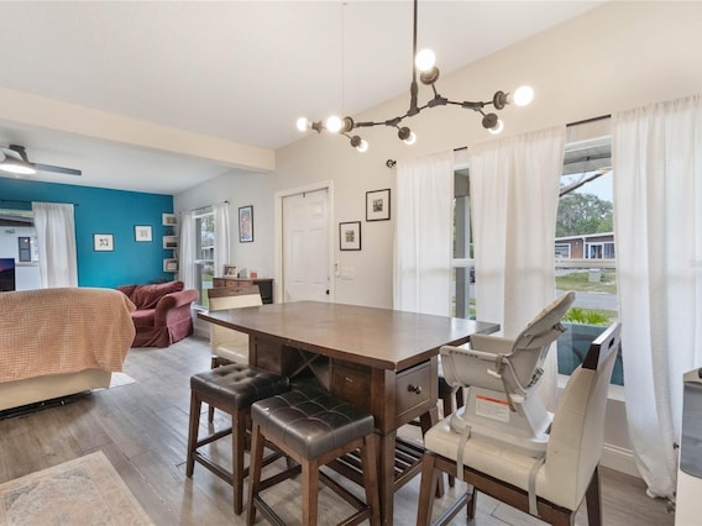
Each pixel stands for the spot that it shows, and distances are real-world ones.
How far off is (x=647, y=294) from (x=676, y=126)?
88 cm

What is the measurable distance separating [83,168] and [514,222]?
5.75 metres

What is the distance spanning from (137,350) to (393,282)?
3871mm

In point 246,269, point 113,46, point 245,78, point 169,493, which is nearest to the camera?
point 169,493

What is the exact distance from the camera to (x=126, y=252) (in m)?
6.38

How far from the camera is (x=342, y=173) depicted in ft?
11.6

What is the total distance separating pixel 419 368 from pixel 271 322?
0.80 metres

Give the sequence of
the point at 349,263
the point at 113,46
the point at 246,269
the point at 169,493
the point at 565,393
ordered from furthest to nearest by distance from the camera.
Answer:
1. the point at 246,269
2. the point at 349,263
3. the point at 113,46
4. the point at 169,493
5. the point at 565,393

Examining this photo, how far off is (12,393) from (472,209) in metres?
3.80

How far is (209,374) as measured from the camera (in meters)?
1.89

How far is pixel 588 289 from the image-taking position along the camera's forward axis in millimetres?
2254

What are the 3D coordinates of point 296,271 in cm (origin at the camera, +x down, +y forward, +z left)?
(10, 424, 70)

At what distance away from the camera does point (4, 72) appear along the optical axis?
7.71 feet

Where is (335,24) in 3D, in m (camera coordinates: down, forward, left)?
(-1.46, 2.08, 0.10)

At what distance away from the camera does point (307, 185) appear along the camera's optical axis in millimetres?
3944

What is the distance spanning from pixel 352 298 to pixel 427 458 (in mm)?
2254

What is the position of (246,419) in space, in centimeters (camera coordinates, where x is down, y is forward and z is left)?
(81, 175, 55)

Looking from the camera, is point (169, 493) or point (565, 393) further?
point (169, 493)

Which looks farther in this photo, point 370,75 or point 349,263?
point 349,263

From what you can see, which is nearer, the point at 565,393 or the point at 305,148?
the point at 565,393

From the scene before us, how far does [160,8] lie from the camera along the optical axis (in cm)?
185

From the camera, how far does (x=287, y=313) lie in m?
2.18

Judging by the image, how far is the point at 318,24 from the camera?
2.07m
